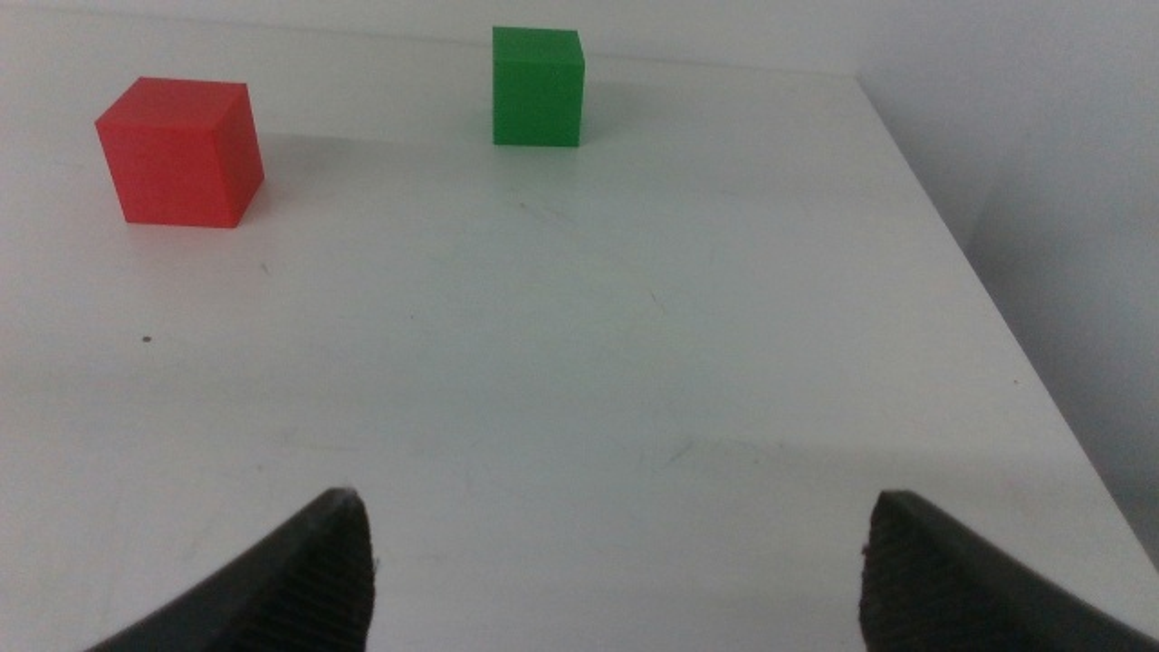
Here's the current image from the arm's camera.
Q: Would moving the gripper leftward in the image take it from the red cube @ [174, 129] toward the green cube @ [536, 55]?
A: no
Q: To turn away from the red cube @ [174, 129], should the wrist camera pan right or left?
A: right
